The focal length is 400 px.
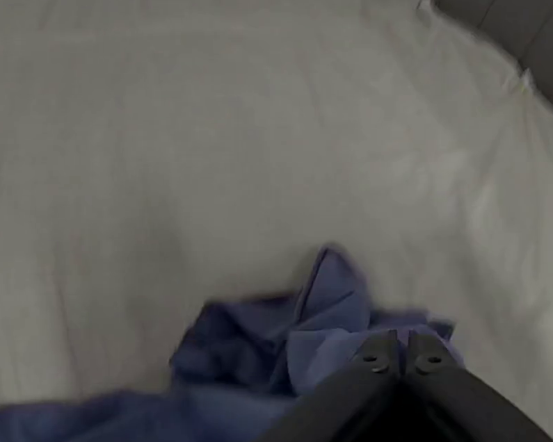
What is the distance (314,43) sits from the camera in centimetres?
61.5

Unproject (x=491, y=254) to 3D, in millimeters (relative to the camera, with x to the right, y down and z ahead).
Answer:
(249, 45, 416)

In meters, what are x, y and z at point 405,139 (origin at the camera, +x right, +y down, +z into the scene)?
(0.174, -0.111, 0.506)

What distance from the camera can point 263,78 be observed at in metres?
0.532

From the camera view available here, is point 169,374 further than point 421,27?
No

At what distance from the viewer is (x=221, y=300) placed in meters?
0.341

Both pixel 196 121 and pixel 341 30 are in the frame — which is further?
pixel 341 30

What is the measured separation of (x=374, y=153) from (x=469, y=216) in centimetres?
14.5

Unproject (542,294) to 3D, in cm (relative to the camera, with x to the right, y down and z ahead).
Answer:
(30.8, 10.0, 39.1)

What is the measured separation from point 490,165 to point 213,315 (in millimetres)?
431

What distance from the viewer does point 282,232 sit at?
0.392 m

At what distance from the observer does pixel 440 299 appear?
14.77 inches

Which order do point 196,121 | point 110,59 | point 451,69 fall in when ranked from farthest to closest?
1. point 451,69
2. point 110,59
3. point 196,121

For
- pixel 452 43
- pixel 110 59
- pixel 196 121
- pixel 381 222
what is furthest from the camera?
pixel 452 43

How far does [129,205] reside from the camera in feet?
1.236

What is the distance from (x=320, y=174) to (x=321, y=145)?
4.6cm

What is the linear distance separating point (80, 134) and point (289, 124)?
253mm

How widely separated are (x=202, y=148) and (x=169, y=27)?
10.78 inches

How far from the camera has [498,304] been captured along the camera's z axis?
0.380m

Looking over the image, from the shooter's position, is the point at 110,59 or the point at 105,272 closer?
the point at 105,272

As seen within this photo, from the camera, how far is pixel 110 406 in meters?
0.259

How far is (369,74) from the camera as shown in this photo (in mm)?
584

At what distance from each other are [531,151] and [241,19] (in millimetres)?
548
